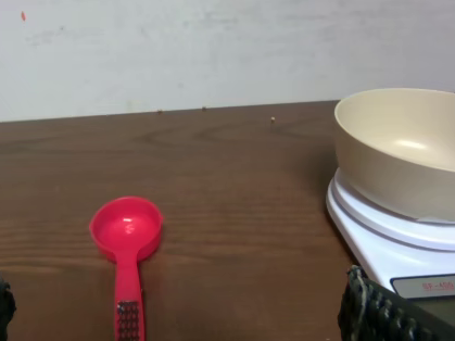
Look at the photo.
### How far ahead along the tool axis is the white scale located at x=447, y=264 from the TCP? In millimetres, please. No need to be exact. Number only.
143

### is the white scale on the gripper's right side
Yes

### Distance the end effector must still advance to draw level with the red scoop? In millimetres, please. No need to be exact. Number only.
213

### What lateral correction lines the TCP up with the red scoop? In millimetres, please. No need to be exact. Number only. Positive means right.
-50

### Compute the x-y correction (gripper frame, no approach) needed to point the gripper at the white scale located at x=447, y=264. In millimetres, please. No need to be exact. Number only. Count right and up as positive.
[211, -113]

